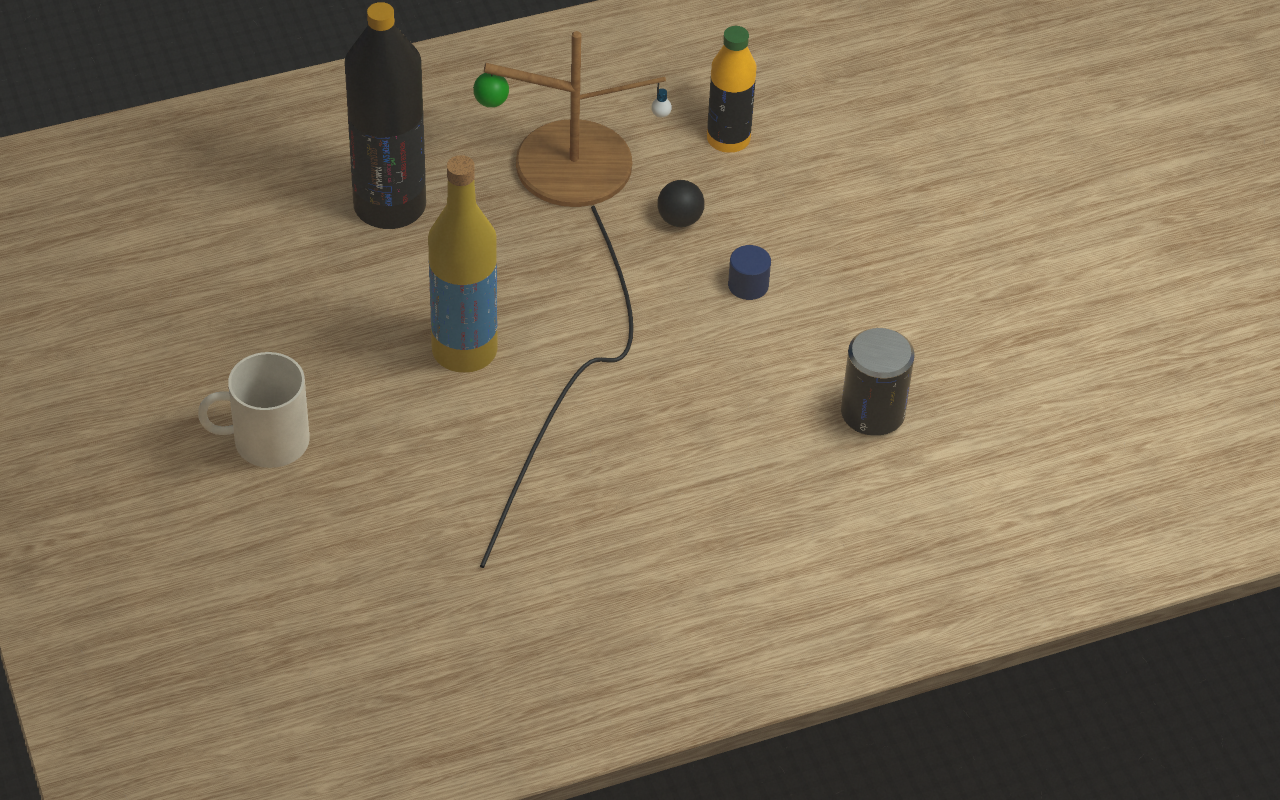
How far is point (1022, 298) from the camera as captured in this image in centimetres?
355.4

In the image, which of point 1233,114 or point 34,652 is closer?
point 34,652

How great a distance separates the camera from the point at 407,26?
16.451 feet

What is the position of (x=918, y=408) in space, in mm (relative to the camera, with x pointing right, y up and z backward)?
(319, -10, -3440)

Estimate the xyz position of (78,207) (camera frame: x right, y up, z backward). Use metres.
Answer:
(-0.673, 0.231, -3.602)

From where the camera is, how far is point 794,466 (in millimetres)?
3380

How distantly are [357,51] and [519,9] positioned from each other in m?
1.66

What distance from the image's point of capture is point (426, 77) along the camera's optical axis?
12.346ft

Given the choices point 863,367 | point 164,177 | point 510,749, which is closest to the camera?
point 510,749

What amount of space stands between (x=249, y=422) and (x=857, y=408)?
2.226ft

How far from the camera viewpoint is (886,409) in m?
3.37

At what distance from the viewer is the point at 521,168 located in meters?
3.65

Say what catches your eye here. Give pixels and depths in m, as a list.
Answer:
- bulb (661, 104): 3.581 m
- bottle (385, 123): 3.459 m

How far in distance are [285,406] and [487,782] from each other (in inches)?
19.19

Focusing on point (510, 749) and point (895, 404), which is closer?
point (510, 749)

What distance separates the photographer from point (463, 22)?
5025 mm

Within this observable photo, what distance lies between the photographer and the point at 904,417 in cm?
341.9

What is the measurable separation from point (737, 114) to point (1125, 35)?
55.8cm
